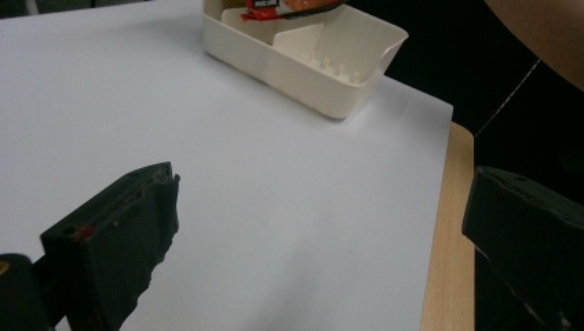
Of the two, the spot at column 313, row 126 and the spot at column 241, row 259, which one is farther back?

The spot at column 313, row 126

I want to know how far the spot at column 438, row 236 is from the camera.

0.263 meters

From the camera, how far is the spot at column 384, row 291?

0.204 meters

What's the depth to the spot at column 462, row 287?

0.229 meters

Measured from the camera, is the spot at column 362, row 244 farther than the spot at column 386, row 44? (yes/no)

No

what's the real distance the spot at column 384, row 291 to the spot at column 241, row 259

0.100 meters

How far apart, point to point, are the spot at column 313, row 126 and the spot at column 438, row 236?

0.165 meters

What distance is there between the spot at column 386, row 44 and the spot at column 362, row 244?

0.283 meters

